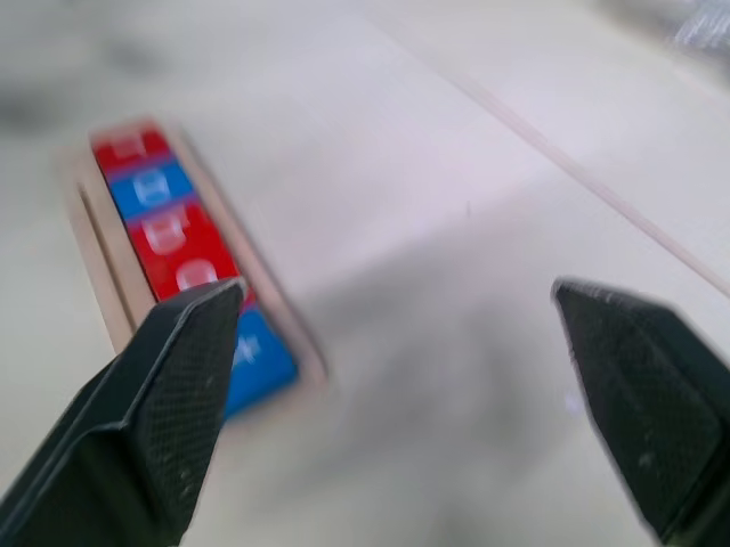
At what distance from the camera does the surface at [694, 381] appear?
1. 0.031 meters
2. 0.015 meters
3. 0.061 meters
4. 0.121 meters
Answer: 3.
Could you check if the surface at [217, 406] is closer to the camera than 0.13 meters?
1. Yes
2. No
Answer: 1.
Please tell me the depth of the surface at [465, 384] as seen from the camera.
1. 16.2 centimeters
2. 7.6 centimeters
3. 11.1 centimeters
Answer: 1.
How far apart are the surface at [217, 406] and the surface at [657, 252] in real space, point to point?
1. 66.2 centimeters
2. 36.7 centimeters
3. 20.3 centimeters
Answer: 3.
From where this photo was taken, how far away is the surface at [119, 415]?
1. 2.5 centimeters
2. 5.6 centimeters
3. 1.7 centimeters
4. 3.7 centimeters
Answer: 2.
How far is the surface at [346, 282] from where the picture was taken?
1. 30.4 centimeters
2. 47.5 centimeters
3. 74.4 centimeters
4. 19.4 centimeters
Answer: 4.
